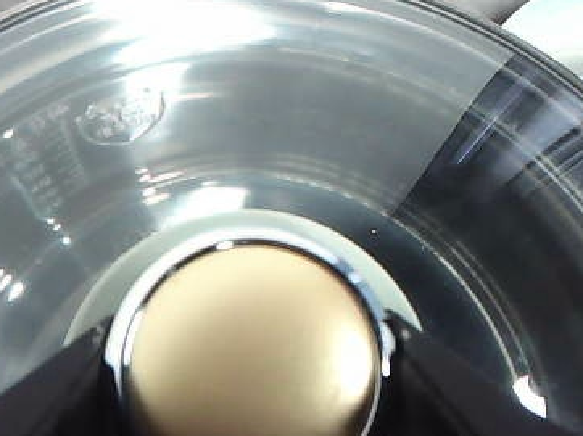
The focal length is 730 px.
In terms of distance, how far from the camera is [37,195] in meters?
0.211

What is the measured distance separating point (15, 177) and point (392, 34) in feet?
0.372

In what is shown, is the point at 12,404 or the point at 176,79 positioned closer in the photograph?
the point at 12,404

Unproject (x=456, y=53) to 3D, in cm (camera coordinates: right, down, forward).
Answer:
(4.5, -4.5, 19.9)

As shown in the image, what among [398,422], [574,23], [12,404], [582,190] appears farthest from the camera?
[574,23]

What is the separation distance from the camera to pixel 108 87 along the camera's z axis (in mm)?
205

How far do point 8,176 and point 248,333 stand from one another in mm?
124

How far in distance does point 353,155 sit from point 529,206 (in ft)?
0.165

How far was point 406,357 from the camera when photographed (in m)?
0.115

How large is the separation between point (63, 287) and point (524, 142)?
13.9 centimetres

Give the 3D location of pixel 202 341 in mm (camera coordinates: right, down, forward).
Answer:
(-13, 18, 108)

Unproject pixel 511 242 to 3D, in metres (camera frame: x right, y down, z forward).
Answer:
(0.060, 0.007, 0.206)

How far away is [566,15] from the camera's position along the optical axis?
357 mm

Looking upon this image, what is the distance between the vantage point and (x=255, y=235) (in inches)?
4.42

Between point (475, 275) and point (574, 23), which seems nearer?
point (475, 275)

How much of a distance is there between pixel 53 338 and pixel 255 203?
0.240ft

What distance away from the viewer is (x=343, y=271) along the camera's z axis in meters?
0.111

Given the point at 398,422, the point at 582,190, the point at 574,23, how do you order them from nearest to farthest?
the point at 398,422 < the point at 582,190 < the point at 574,23

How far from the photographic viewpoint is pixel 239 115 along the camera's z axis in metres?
0.214

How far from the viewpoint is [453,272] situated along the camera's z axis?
216 mm

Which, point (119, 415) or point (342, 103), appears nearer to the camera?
point (119, 415)

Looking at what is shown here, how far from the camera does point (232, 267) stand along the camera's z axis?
11.1 centimetres

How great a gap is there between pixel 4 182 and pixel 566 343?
6.30 inches
